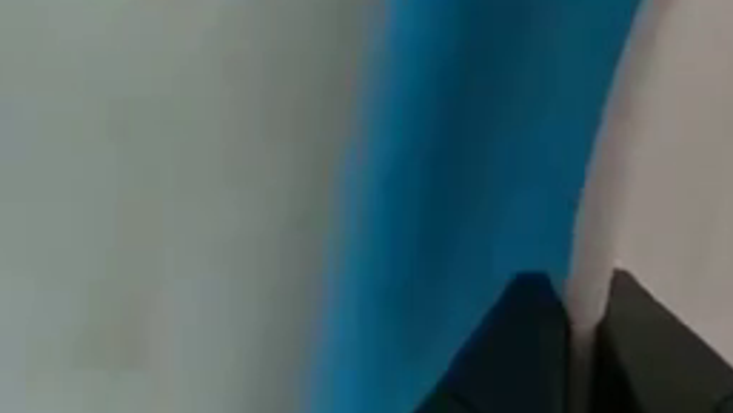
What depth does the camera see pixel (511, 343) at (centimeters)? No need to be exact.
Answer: 8
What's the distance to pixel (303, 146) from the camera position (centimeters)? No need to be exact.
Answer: 17
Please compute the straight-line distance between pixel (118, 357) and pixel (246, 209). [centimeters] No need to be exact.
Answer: 4
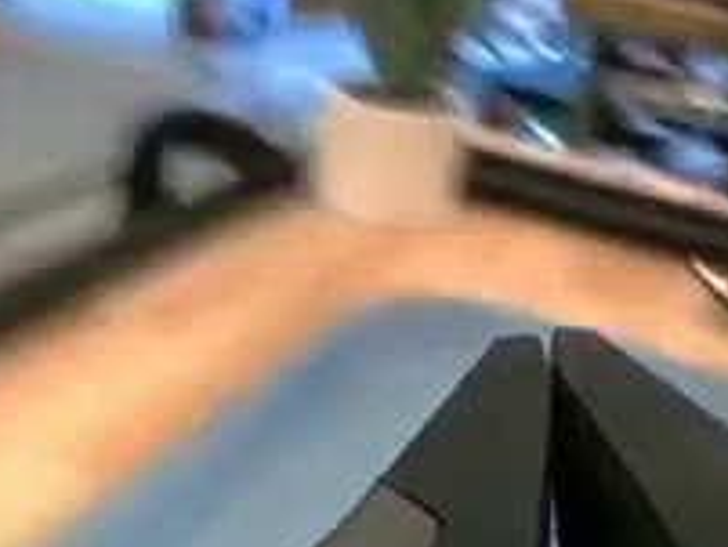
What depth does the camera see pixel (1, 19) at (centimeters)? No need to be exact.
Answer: 390
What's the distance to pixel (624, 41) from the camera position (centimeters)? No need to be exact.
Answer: 198
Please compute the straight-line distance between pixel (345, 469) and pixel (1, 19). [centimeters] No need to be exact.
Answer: 374
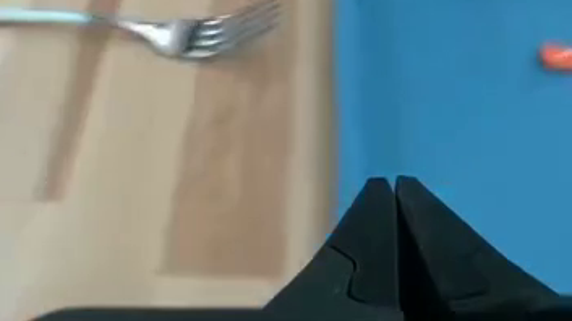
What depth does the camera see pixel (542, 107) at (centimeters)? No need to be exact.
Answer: 26
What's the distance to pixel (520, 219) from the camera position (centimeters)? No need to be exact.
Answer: 22
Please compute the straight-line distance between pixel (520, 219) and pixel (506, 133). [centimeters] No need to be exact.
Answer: 4
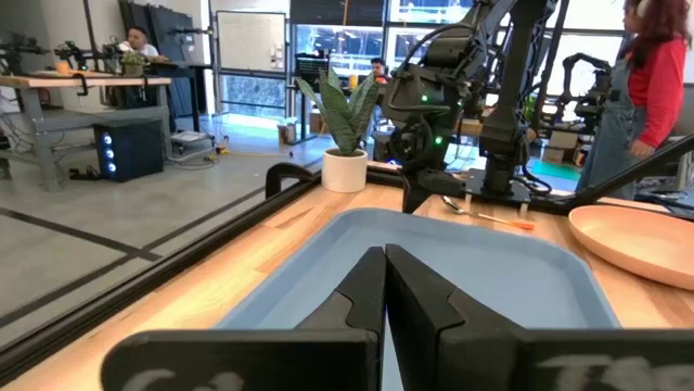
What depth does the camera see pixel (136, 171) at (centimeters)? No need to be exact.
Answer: 284
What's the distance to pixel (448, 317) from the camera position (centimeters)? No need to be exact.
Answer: 6
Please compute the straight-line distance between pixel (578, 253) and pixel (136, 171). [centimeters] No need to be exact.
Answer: 313
